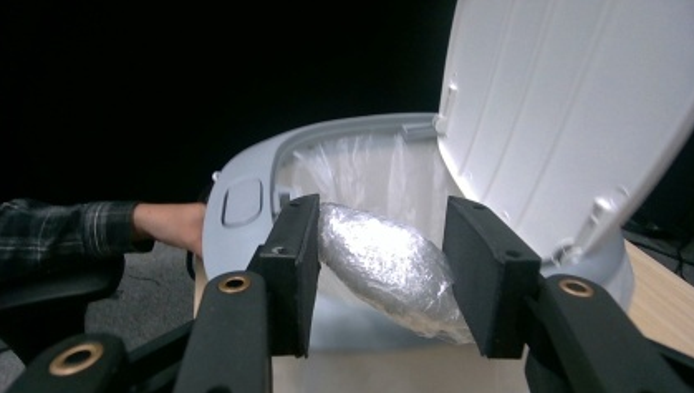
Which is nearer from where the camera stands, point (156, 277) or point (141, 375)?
point (141, 375)

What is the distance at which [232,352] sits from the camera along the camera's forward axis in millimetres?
53

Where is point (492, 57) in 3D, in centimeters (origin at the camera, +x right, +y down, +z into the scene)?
(8.7, -8.3, 21.5)

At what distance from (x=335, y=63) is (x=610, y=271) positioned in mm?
1105

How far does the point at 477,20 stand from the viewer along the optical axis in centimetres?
22.4

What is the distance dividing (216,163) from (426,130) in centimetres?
109.6

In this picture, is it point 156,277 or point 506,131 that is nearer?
point 506,131

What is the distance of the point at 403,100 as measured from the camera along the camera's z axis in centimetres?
127.7

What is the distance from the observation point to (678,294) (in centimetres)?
43.8

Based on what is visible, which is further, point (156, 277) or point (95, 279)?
point (156, 277)

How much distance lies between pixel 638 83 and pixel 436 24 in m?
1.16

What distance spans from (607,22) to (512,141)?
7.3cm

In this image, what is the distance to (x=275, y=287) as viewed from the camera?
0.07 metres

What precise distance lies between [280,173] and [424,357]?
14.1 centimetres

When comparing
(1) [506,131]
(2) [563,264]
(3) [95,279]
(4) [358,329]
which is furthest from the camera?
(3) [95,279]

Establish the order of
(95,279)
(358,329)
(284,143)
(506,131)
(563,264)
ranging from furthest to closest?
(95,279), (284,143), (506,131), (563,264), (358,329)

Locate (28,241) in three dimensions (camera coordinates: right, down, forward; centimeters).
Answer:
(-35.8, 5.0, 40.2)

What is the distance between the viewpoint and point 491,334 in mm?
72

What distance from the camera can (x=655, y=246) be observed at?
1444mm

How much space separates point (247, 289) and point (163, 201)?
4.500 feet

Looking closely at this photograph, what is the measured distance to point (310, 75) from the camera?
45.14 inches

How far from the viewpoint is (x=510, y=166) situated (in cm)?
20.6

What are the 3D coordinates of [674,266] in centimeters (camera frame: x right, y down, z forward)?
(124.9, 26.5, 136.1)
